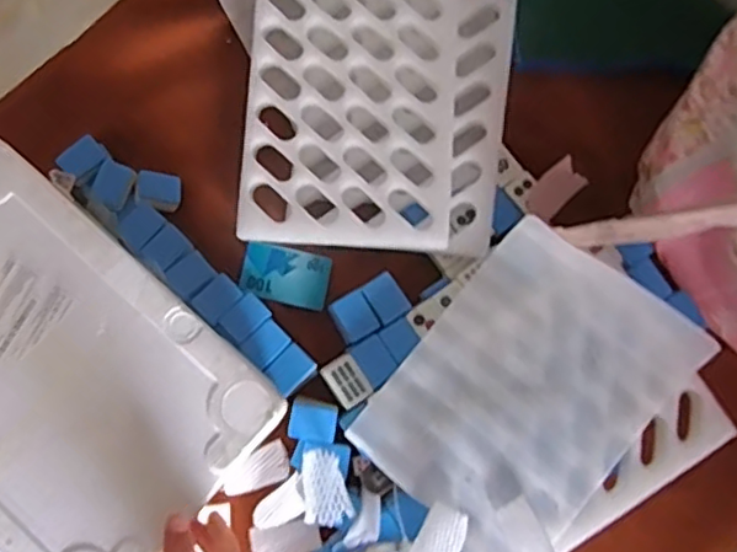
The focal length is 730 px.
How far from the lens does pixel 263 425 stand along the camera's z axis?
0.572 metres

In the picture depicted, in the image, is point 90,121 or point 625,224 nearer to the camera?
point 625,224

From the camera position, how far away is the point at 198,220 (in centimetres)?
75.3

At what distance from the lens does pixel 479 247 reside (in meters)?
0.727

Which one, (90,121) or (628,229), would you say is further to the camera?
(90,121)

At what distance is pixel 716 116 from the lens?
63.7cm

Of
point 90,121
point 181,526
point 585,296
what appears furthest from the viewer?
point 90,121

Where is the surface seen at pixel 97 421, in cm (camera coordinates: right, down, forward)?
(-21.2, 11.4, 56.0)

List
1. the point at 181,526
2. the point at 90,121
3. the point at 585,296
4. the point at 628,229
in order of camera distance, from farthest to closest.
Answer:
the point at 90,121 → the point at 585,296 → the point at 628,229 → the point at 181,526

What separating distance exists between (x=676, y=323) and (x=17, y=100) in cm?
68.1

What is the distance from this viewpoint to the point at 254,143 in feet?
2.319

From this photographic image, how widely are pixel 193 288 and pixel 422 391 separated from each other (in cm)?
23.3

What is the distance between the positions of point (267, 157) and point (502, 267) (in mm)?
248

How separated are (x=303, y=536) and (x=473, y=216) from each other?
342 millimetres

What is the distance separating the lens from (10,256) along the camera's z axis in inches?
22.39

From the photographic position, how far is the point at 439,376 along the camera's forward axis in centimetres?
65.8

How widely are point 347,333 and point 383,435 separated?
10.5 cm

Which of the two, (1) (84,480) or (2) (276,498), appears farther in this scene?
(2) (276,498)

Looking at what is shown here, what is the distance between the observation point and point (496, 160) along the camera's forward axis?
714 mm

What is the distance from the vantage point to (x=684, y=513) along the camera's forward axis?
0.740 meters

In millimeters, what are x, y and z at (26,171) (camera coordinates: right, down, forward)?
(-282, -86, 579)

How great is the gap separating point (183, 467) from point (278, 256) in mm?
243

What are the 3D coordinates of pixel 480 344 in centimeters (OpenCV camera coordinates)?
(9.9, 6.1, 66.7)
